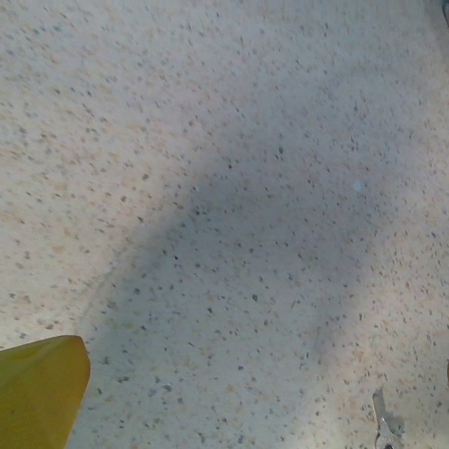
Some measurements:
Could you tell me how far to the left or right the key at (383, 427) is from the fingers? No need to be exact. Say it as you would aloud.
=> seven centimetres right
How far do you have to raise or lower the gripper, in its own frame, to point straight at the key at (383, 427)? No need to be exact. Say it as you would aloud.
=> fourteen centimetres down
